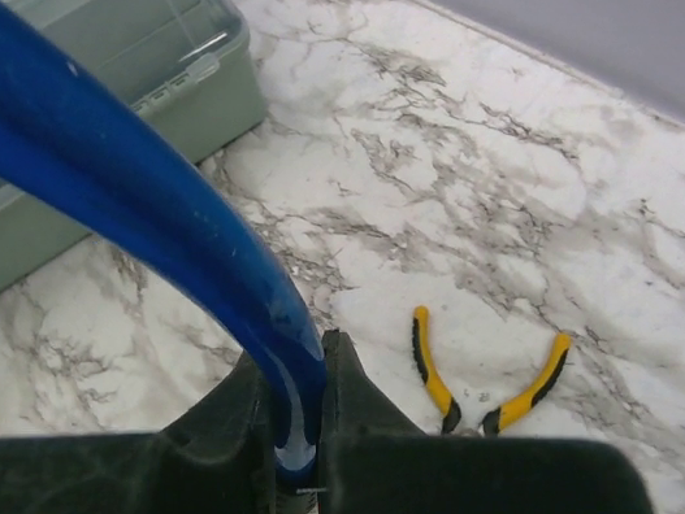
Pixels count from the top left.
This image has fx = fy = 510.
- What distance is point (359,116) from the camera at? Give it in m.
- About 0.503 m from the camera.
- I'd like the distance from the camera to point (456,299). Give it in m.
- It's roughly 0.406 m from the lens.
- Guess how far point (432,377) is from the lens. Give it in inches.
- Close to 14.6 in.
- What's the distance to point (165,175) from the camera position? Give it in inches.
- Around 2.4 in.
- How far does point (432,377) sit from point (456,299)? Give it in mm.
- The distance is about 70 mm.
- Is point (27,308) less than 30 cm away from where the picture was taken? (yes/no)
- no
